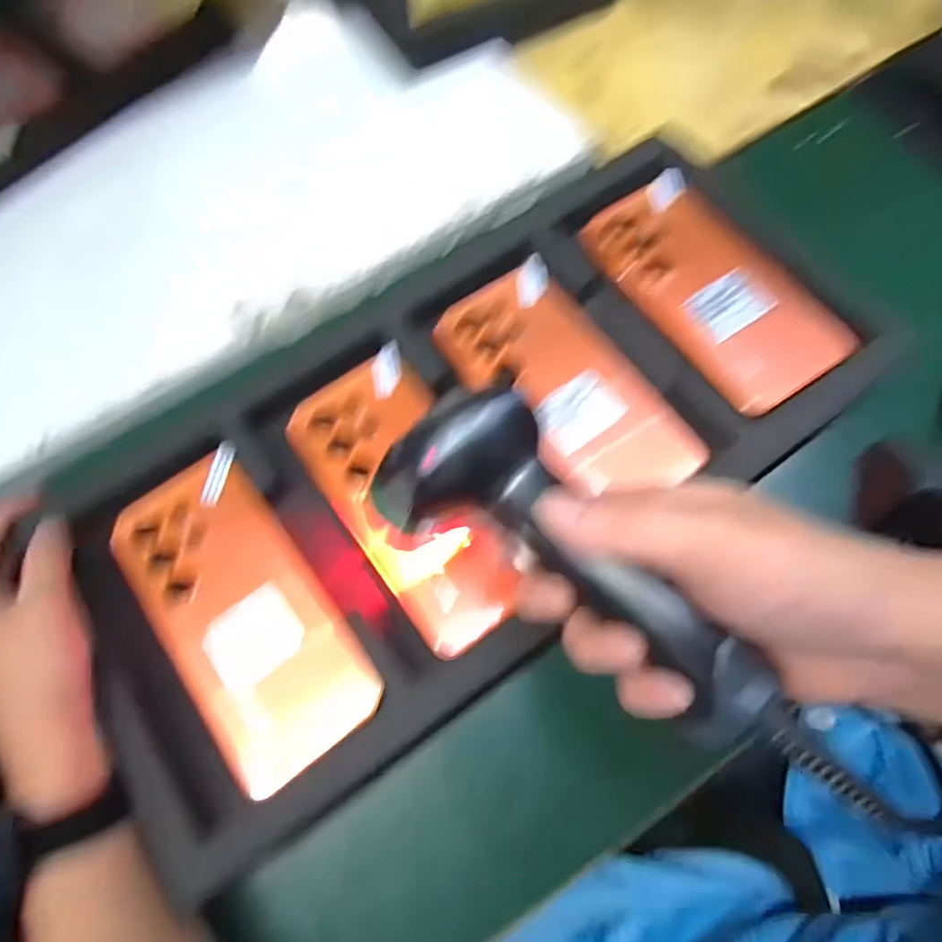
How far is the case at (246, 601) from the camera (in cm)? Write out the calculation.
Edge pixels: (156, 486), (328, 752)
Actual size parallel to the image plane ≈ 16.8 cm
Size in the image = √((328 − 156)² + (752 − 486)²) = 317 px
Focal length ≈ 570 px
Distance = focal length × actual size / size in the image = 570 × 16.8 / 317 = 30.2 cm
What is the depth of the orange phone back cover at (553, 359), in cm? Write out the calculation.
Edge pixels: (492, 281), (673, 483)
Actual size parallel to the image plane ≈ 16.3 cm
Size in the image = √((673 − 492)² + (483 − 281)²) = 271 px
Distance = focal length × actual size / size in the image = 570 × 16.3 / 271 = 34.3 cm
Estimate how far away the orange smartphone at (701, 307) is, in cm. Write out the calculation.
Edge pixels: (627, 194), (810, 384)
Actual size parallel to the image plane ≈ 16.8 cm
Size in the image = √((810 − 627)² + (384 − 194)²) = 264 px
Distance = focal length × actual size / size in the image = 570 × 16.8 / 264 = 36.3 cm
